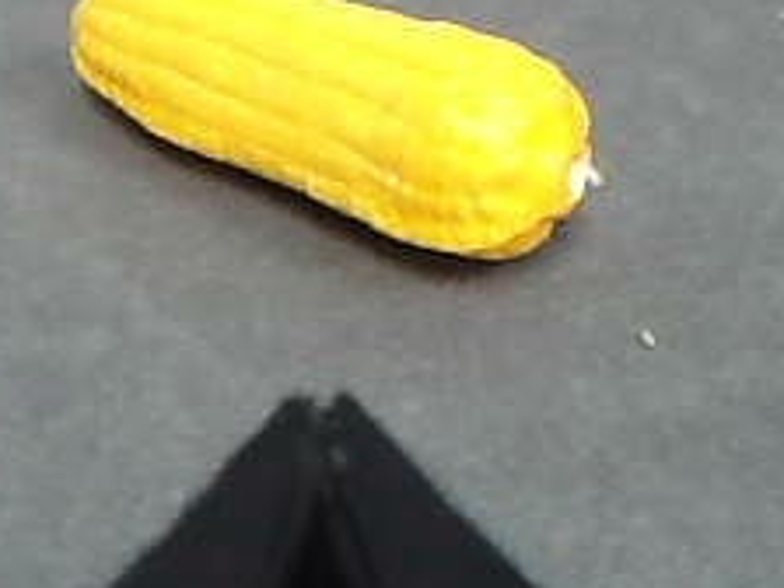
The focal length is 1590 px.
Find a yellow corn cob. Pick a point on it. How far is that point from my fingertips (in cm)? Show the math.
Where the fingertips would meet: pixel (329, 510), depth ≈ 12.3 cm
Yellow corn cob: pixel (442, 134), depth ≈ 30.2 cm
Forward = object depth − fingertip depth = 30.2 − 12.3 = 17.9 cm
Right of the fingertips ≈ 2.3 cm
Down from the fingertips ≈ -2.8 cm
Total distance = √(forward² + right² + down²) = √(17.9² + 2.3² + (-2.8)²) = 18.3 cm
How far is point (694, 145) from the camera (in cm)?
35.7
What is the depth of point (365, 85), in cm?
31.5
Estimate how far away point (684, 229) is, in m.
0.333
